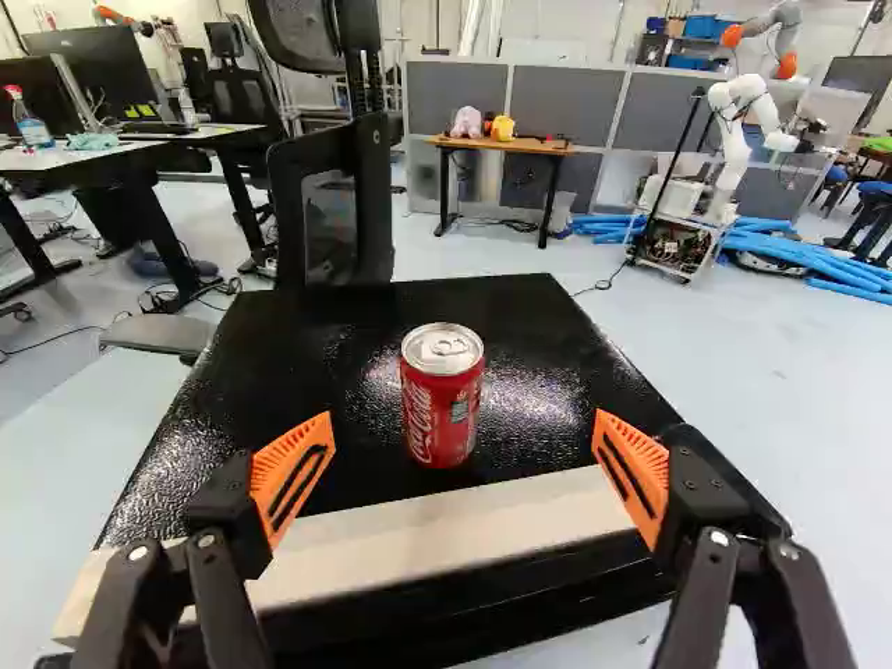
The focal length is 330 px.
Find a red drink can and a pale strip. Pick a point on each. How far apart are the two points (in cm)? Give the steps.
Red drink can: pixel (443, 396), depth: about 21.3 cm
Pale strip: pixel (431, 537), depth: about 22.5 cm
Difference in the image plane: about 9.7 cm
Depth difference = 22.5 - 21.3 = 1.2 cm
Distance = sqrt(difference in the image plane^2 + depth difference^2) = sqrt(9.7^2 + 1.2^2) = 9.8 cm
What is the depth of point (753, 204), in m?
2.888
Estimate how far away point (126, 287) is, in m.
1.953
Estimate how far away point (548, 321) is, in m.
0.439
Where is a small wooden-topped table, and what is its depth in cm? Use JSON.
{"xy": [502, 144], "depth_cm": 238.9}
